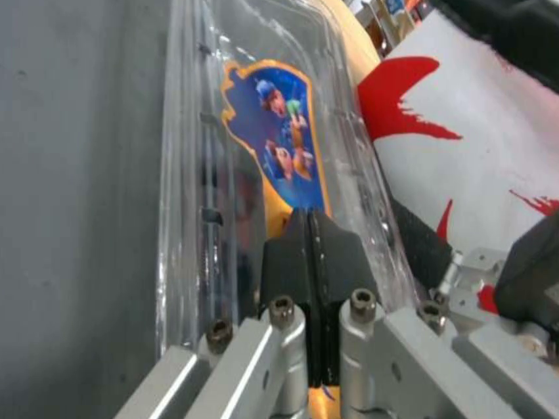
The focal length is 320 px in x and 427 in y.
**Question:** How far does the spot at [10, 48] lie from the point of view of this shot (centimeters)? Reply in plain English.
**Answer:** Close to 10.0 cm.

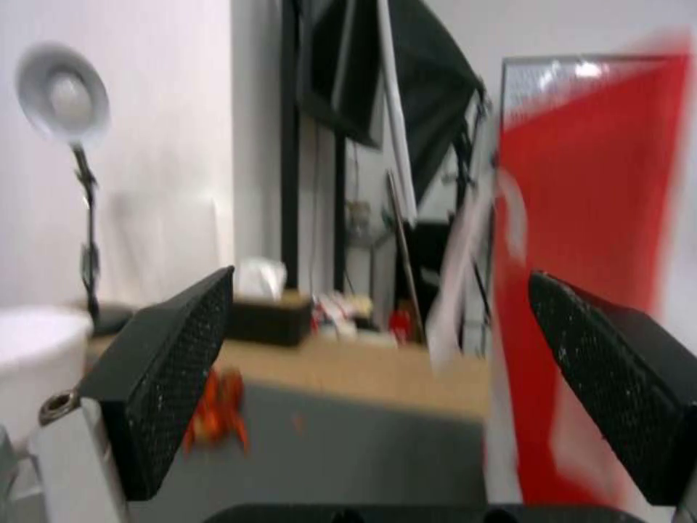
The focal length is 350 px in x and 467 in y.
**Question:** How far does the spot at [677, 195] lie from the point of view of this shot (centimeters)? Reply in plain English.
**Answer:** Close to 11.9 cm.

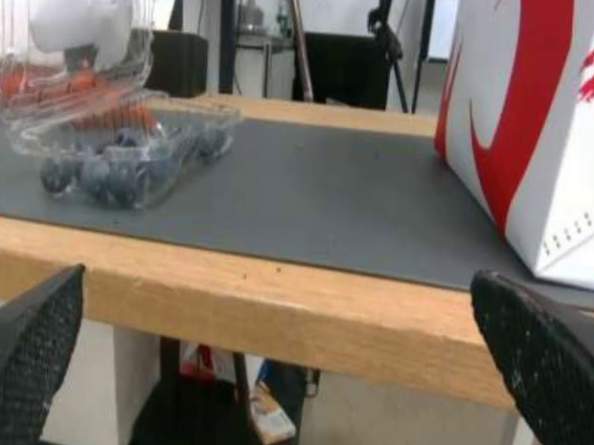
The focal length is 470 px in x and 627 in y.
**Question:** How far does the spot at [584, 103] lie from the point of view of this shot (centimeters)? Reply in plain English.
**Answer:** Close to 23.0 cm.

